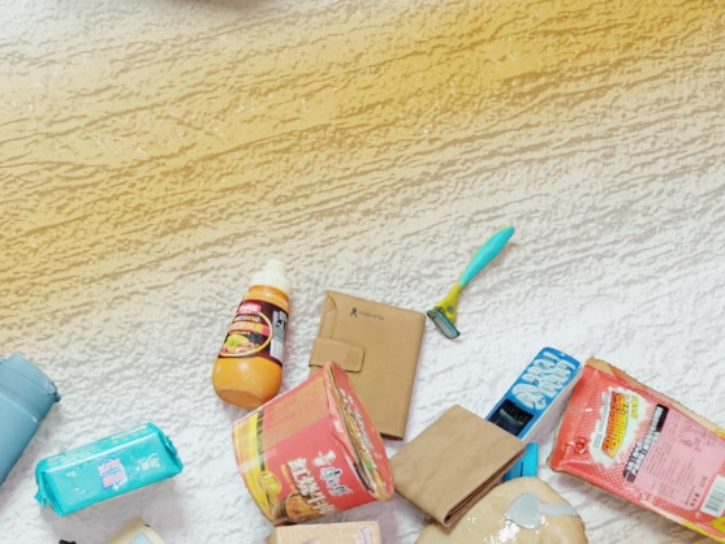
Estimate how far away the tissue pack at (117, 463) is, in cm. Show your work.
Opposite edges: (35, 496), (173, 446)
Real span across the line of sight ≈ 13.3 cm
Span in pixels = √((173 − 35)² + (496 − 446)²) = 147 px
Focal length ≈ 1190 px
Depth = focal length × real span / span in pixels = 1190 × 13.3 / 147 = 107.7 cm
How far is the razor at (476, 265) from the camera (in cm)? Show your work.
Opposite edges: (514, 227), (434, 325)
Real span across the line of sight ≈ 12.7 cm
Span in pixels = √((514 − 434)² + (325 − 227)²) = 127 px
Depth = focal length × real span / span in pixels = 1190 × 12.7 / 127 = 119.0 cm
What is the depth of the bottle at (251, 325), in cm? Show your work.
Opposite edges: (281, 262), (230, 404)
Real span across the line of sight ≈ 14.4 cm
Span in pixels = √((281 − 230)² + (404 − 262)²) = 151 px
Depth = focal length × real span / span in pixels = 1190 × 14.4 / 151 = 113.5 cm
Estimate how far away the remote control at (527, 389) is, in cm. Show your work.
Opposite edges: (570, 355), (508, 432)
Real span across the line of sight ≈ 9.8 cm
Span in pixels = √((570 − 508)² + (432 − 355)²) = 99 px
Depth = focal length × real span / span in pixels = 1190 × 9.8 / 99 = 117.8 cm
